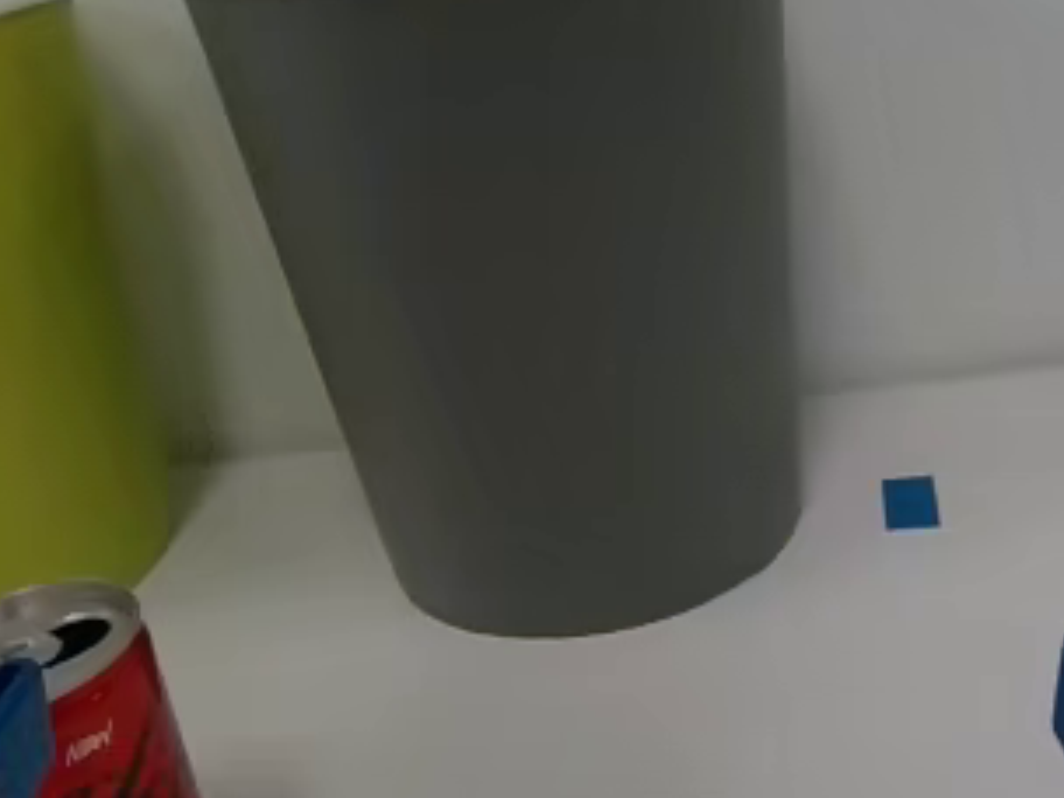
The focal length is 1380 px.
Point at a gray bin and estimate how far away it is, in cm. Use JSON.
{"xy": [533, 239], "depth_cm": 40.4}
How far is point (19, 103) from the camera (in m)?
0.476
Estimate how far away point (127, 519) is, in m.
0.543
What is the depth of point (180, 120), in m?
0.600
